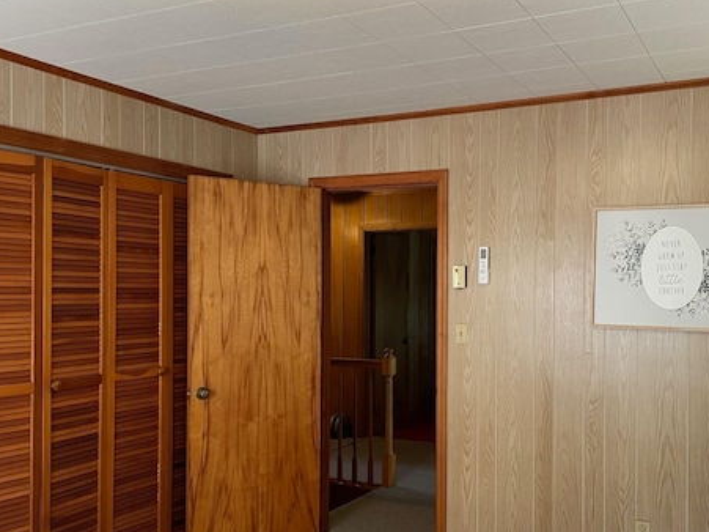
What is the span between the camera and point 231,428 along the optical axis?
13.0 ft

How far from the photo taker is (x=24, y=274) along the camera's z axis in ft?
10.6

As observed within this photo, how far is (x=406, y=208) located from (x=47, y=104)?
3789 mm

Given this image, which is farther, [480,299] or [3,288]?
[480,299]

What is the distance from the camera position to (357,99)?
12.4ft

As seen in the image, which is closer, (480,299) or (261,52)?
(261,52)

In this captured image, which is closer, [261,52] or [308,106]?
[261,52]

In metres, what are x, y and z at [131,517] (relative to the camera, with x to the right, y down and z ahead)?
(-1.13, 1.27, 3.73)

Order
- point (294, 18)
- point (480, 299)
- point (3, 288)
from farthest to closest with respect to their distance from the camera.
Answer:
1. point (480, 299)
2. point (3, 288)
3. point (294, 18)

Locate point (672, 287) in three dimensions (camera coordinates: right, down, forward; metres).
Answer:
(1.48, 0.10, 3.28)

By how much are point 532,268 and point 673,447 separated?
110 centimetres

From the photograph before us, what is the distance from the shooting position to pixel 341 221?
7059 millimetres

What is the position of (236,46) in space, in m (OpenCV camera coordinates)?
(-0.47, -0.87, 2.98)

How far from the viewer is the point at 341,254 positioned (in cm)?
706

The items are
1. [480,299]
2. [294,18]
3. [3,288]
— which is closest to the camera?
[294,18]

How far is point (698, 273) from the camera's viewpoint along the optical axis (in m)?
3.22

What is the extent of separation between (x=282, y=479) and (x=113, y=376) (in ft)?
3.72

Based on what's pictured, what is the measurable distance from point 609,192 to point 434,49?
1175mm

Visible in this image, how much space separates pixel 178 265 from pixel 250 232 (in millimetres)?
427

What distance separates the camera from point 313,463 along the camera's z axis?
14.0ft

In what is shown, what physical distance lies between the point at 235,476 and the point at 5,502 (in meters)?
1.18

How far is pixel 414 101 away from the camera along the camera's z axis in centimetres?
379

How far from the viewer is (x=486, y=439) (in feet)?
12.3
